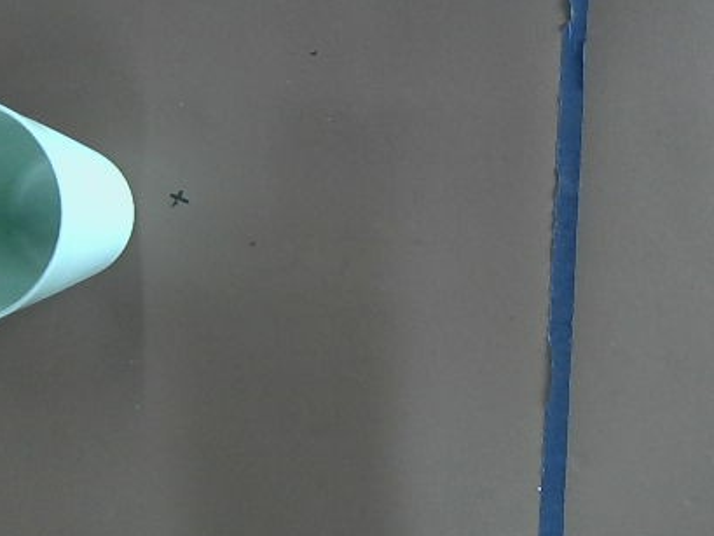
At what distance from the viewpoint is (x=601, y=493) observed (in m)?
0.336

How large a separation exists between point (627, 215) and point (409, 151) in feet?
0.310

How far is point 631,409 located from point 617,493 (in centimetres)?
3.6

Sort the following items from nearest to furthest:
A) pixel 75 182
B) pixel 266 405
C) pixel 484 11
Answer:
pixel 75 182
pixel 484 11
pixel 266 405

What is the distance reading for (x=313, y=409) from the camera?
0.349 m

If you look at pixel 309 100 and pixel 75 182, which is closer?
pixel 75 182

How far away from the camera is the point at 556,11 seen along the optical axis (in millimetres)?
325

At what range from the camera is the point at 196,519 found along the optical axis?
1.176 feet

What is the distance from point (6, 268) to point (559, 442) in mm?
240

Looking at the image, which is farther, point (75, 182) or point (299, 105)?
point (299, 105)

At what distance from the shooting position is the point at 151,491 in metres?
0.360

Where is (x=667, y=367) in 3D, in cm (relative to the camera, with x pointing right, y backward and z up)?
(12.9, -32.9, -4.1)

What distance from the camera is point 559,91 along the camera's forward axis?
0.327 m

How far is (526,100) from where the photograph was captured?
329 mm

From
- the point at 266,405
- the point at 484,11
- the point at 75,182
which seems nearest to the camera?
the point at 75,182

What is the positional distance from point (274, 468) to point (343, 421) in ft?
0.118

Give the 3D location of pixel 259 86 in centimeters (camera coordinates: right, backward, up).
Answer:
(-4.1, -34.2, 7.7)

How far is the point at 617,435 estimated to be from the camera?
1.094 feet

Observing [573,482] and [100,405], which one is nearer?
[573,482]

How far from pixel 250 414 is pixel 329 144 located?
0.120 metres

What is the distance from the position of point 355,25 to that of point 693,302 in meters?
0.182

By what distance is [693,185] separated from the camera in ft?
1.058

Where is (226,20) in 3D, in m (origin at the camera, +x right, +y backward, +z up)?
(-0.055, -0.342, 0.105)
